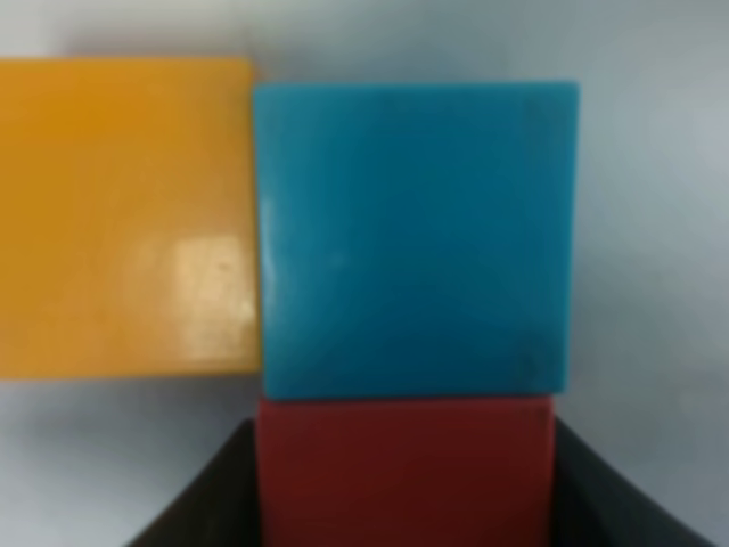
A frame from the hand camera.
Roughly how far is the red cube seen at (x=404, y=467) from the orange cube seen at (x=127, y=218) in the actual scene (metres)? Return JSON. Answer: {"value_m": 0.054}
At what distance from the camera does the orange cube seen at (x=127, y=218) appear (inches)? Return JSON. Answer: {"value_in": 4.0}
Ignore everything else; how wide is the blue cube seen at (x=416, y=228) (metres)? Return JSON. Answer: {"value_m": 0.044}
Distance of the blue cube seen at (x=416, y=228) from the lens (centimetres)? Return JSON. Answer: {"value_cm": 9.7}
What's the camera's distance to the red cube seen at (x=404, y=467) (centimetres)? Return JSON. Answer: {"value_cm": 10.3}
